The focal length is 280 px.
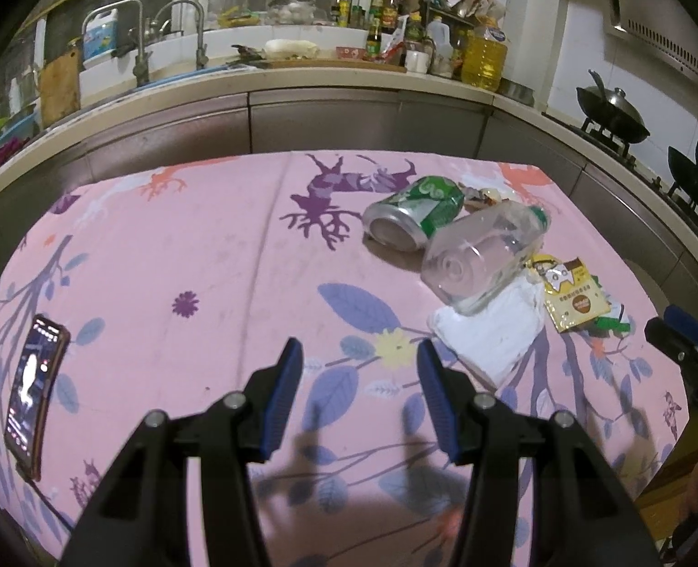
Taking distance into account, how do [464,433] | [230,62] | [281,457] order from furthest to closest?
[230,62] → [281,457] → [464,433]

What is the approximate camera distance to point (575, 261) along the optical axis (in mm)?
246

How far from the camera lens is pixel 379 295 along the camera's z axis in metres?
0.230

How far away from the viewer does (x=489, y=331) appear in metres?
0.202

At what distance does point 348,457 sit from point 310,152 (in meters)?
0.419

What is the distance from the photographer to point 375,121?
0.622 metres

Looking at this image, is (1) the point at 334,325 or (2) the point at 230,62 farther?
(2) the point at 230,62

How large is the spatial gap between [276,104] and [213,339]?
517 mm

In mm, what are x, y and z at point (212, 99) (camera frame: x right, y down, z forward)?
(-270, -358, 418)

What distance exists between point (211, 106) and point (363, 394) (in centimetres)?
56.6

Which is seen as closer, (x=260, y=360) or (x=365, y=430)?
(x=365, y=430)

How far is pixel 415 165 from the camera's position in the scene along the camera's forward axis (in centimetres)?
41.1

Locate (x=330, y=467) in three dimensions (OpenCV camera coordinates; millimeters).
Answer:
(-12, 111, 144)

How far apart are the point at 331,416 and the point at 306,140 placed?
1.945 feet

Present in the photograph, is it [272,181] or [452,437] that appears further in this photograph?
[272,181]

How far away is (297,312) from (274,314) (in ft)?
0.061

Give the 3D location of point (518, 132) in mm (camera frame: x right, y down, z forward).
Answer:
(521, -469, 668)

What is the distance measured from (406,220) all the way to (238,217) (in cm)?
18.1

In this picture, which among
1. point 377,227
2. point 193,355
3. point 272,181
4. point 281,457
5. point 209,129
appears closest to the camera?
point 281,457

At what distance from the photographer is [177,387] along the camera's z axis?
0.161m

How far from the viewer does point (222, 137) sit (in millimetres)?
484

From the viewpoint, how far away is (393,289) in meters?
0.235

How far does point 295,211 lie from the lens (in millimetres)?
297
